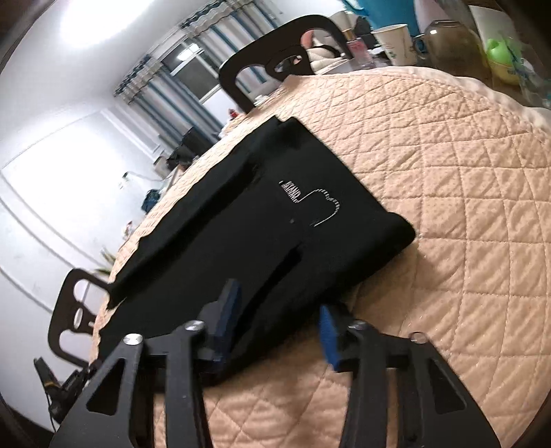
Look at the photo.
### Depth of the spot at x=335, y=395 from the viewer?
It's 7.9 centimetres away.

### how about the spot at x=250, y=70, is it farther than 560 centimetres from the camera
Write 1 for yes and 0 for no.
0

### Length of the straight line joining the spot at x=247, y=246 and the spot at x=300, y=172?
8.4 centimetres or so.

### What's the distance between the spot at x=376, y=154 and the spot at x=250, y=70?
It's about 418.1 centimetres.

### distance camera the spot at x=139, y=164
261.5 centimetres or so.

